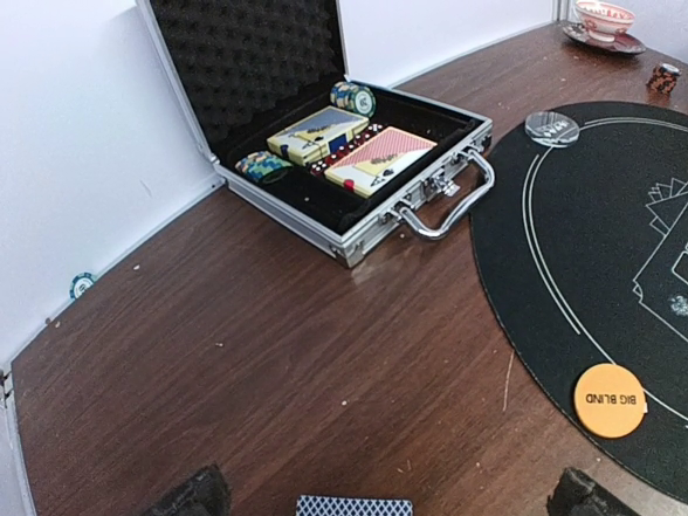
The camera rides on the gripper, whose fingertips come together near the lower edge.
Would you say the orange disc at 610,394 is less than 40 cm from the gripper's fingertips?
Yes.
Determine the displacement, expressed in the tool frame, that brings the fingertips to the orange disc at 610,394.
13.8 cm right, 5.9 cm down, 10.5 cm forward.
